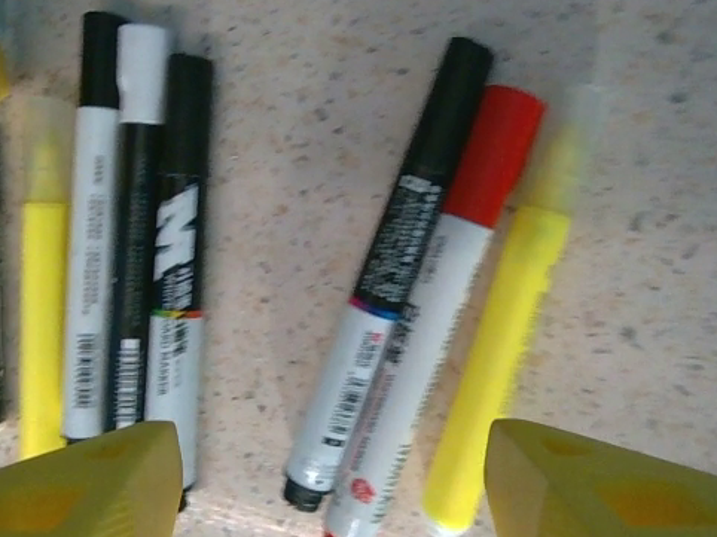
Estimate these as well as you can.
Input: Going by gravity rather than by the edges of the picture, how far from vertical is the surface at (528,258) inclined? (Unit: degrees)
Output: 79
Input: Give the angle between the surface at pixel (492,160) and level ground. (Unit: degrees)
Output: 1
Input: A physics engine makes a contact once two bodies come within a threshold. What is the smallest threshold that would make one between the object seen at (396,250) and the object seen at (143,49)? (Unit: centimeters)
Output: 7.5
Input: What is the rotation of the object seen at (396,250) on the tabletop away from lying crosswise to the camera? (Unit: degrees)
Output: 69
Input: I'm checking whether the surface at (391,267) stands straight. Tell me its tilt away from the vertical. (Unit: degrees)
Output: 88
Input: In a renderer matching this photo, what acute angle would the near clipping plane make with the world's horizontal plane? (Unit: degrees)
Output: 10
